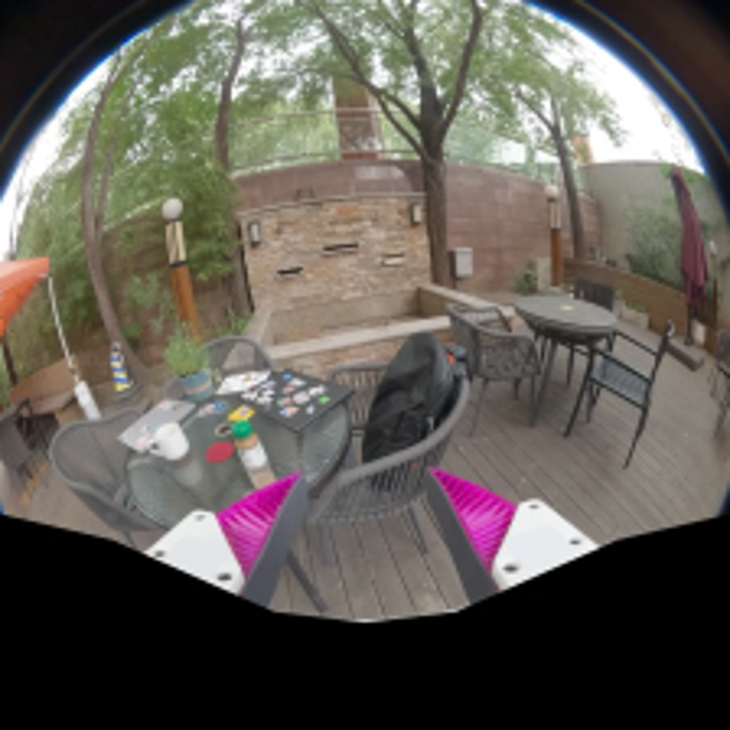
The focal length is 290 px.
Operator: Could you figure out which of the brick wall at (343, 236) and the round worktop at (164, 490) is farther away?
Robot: The brick wall
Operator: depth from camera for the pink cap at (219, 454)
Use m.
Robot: Around 0.68 meters
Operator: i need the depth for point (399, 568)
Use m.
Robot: Around 0.96 meters
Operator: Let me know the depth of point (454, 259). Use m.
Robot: Around 4.14 meters
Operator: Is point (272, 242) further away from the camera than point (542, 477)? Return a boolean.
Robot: True
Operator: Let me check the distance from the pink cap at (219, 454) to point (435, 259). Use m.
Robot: Around 3.96 meters
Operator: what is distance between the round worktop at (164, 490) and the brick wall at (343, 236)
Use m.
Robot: Around 3.63 meters
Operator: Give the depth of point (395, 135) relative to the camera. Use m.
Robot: Around 3.26 meters
